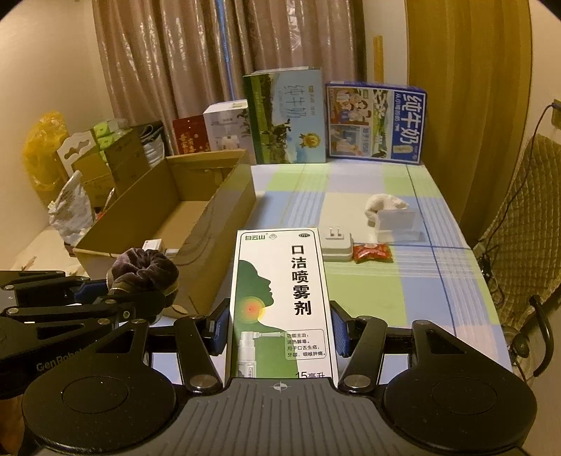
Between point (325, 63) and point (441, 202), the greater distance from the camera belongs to point (325, 63).
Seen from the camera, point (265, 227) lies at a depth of 52 centimeters.
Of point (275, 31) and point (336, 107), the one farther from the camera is point (275, 31).
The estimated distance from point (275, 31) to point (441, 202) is 135 centimeters.
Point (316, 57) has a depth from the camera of 123 centimeters.
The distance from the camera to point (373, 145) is 67 centimeters.
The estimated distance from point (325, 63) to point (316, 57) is 7 centimeters.
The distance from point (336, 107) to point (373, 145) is 15 centimeters.
